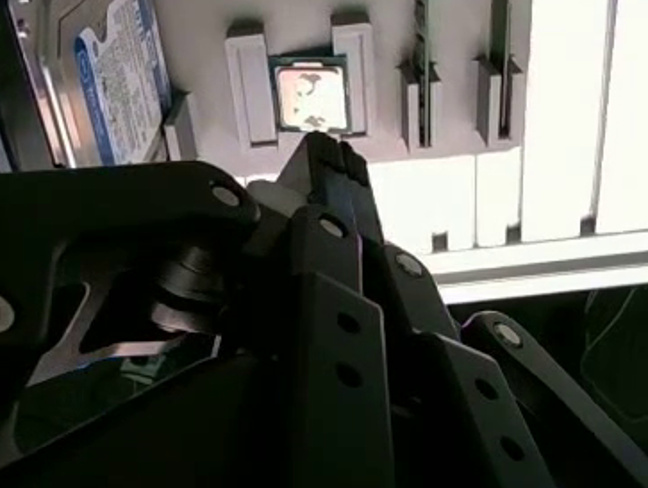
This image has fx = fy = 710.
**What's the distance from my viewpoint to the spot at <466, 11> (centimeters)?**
31.7 cm or so.

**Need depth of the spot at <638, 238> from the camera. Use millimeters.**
Roughly 395 mm from the viewpoint.

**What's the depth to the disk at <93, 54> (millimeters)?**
220 mm or so.

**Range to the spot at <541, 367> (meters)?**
It's roughly 0.118 m from the lens.

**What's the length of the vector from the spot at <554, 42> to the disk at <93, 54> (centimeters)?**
Close to 21.8 cm.

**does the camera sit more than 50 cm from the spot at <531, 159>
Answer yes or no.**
no

